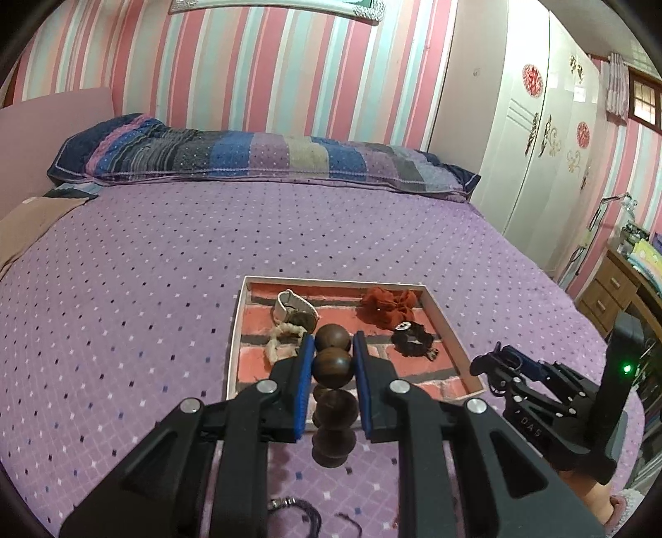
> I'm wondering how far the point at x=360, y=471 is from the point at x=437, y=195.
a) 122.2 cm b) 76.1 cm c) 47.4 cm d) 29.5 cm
a
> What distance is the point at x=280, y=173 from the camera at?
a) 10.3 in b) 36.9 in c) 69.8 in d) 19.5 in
b
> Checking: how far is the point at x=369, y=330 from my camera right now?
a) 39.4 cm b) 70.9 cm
a
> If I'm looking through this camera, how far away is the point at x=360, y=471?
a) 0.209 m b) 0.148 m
a
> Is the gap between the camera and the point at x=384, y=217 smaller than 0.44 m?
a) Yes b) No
b
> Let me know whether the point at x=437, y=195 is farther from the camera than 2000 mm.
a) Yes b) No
b
